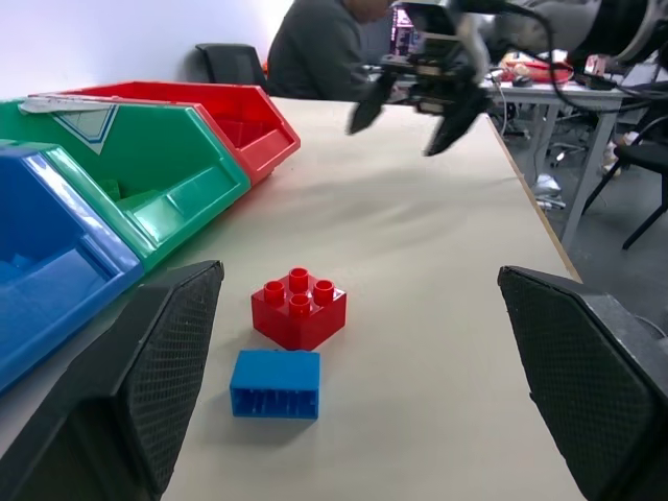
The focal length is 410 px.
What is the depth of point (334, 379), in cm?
17.3
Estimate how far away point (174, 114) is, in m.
0.28
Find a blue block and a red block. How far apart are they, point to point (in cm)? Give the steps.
Blue block: pixel (275, 383), depth ≈ 14.7 cm
Red block: pixel (297, 308), depth ≈ 17.9 cm
Gap across the image ≈ 2.3 cm
Depth gap = 17.9 - 14.7 = 3.2 cm
Total distance = sqrt(gap across the image^2 + depth gap^2) = sqrt(2.3^2 + 3.2^2) = 3.9 cm
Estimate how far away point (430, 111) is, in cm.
37.1
